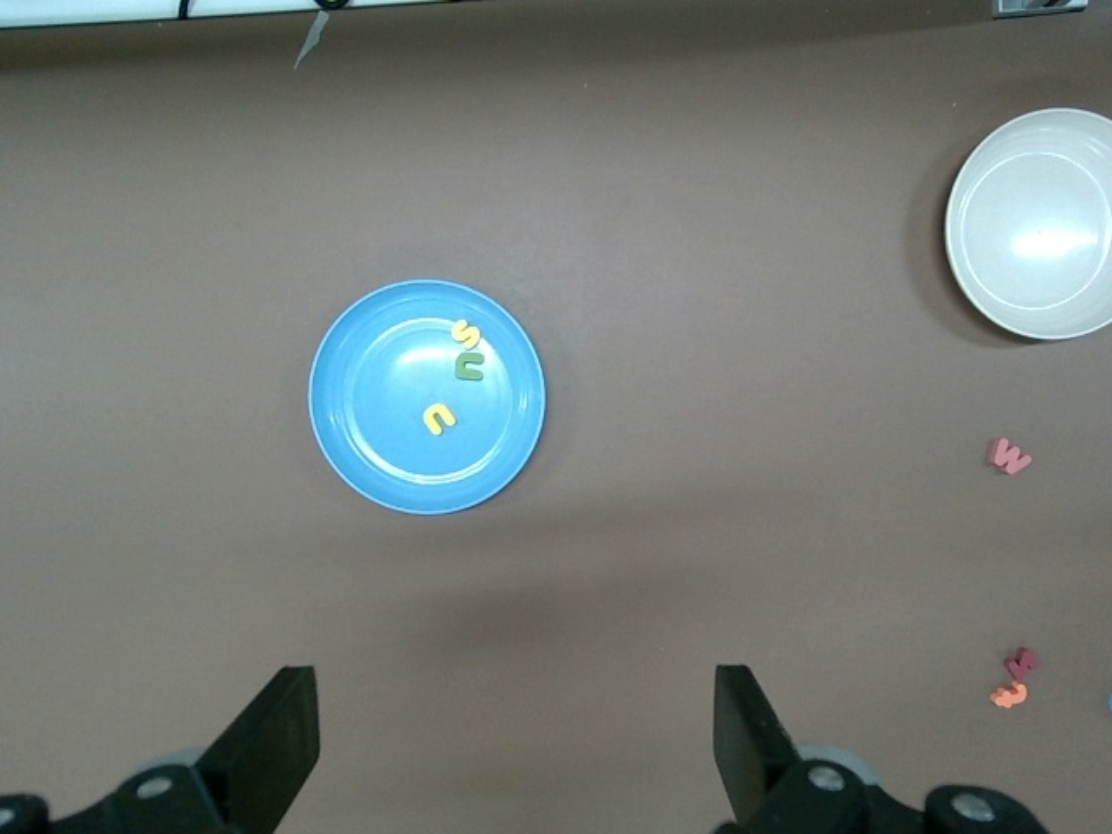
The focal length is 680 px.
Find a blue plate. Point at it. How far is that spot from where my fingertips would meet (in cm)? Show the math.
Where the fingertips would meet: pixel (519, 679), depth ≈ 16.4 cm
Blue plate: pixel (426, 407), depth ≈ 58.4 cm
Ahead = object depth - fingertip depth = 58.4 - 16.4 = 42.0 cm
Right of the fingertips ≈ -10.7 cm
Down from the fingertips ≈ -7.7 cm
Total distance = √(ahead² + right² + down²) = √(42.0² + (-10.7)² + (-7.7)²) = 44.0 cm
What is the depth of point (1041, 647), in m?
0.627
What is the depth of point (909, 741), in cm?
62.7
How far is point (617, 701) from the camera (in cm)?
61.3
